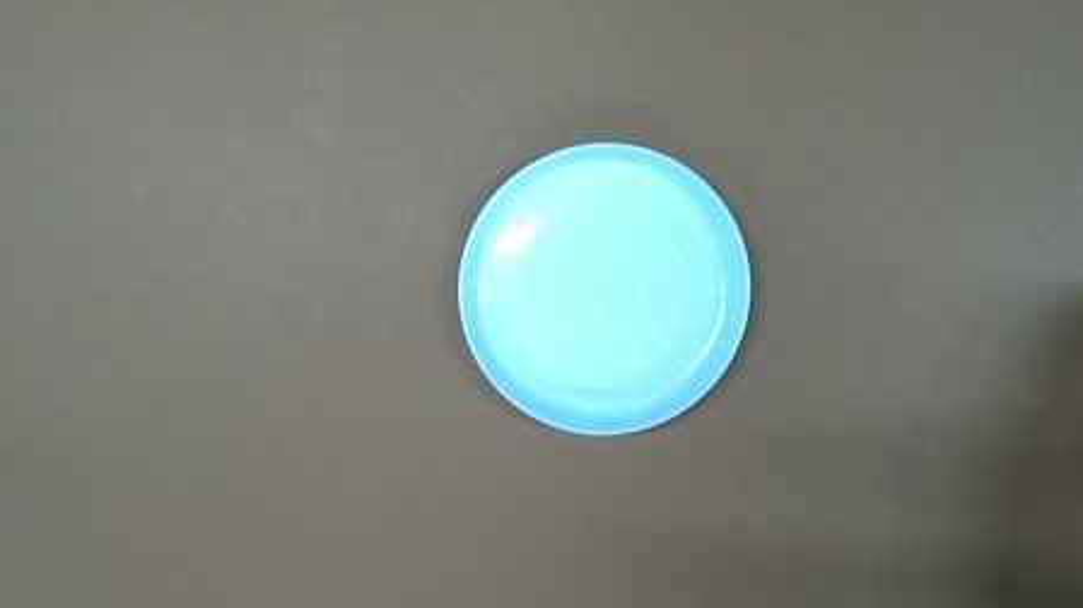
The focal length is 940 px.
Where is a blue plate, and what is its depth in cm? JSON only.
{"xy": [604, 288], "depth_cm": 60.9}
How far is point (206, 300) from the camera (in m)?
0.643
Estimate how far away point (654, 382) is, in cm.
61.2
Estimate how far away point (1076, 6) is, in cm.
57.0
